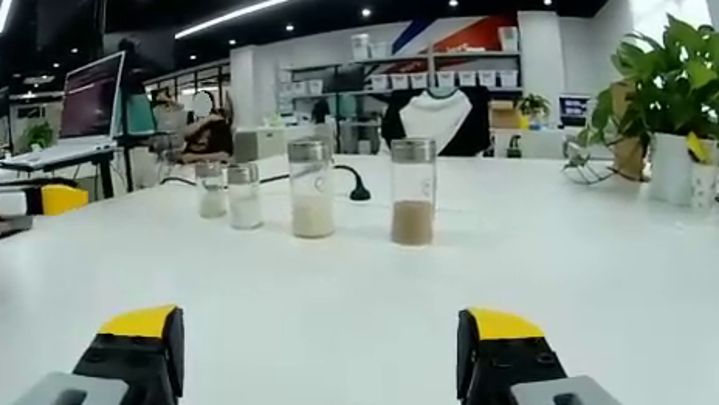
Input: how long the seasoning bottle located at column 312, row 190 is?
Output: 123 mm.
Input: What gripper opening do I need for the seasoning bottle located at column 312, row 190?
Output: 50 mm.
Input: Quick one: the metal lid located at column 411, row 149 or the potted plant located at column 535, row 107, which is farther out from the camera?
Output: The potted plant.
